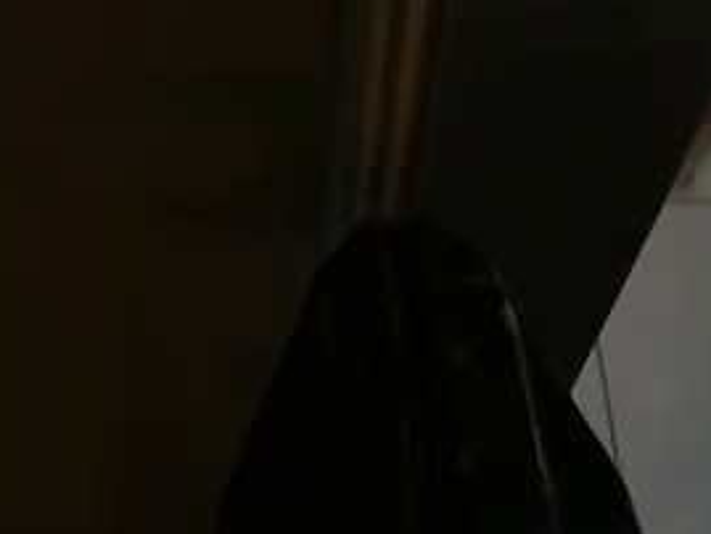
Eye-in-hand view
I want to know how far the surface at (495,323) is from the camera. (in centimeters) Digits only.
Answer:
8.9
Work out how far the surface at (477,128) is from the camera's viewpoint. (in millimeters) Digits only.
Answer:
110
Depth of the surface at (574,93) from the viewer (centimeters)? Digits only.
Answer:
10.9
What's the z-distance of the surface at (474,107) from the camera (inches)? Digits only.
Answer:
4.3
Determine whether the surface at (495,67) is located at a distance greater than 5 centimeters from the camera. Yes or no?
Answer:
yes
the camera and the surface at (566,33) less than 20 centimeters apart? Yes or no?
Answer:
yes
